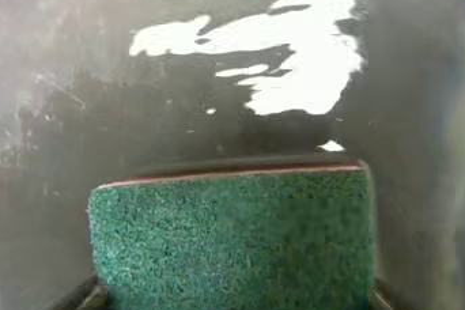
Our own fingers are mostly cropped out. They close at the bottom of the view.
The alignment correction needed for the green sponge at <233, 253> in the tool frame is 0mm to the right and 13mm up.
In this image, the depth of the green sponge at <233, 253> is roughly 89mm.
